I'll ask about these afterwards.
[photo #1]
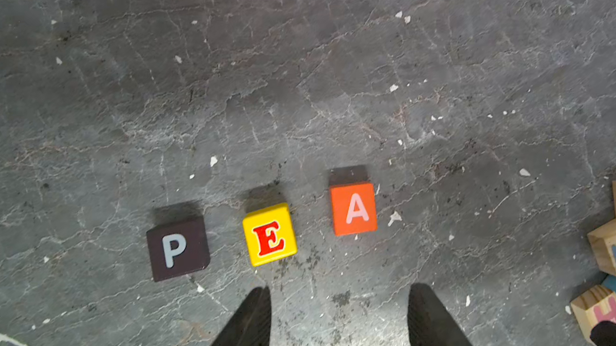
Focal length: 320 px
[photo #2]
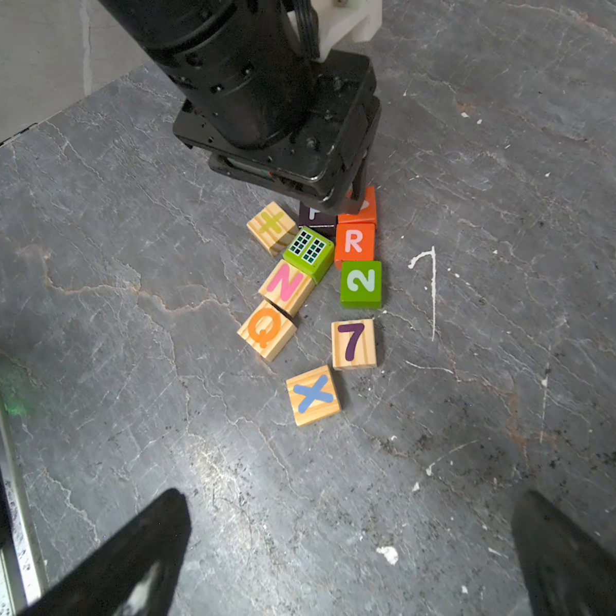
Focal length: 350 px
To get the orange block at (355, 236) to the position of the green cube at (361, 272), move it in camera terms 5 mm right, 26 mm down and 10 mm back.
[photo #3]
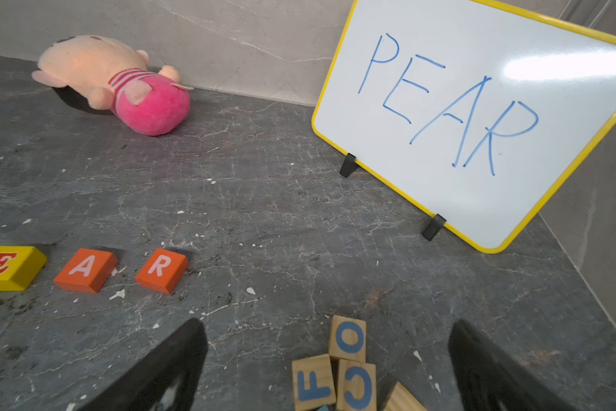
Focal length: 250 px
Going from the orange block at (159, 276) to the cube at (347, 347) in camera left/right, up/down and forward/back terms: 165 mm right, 50 mm down and 15 mm back.
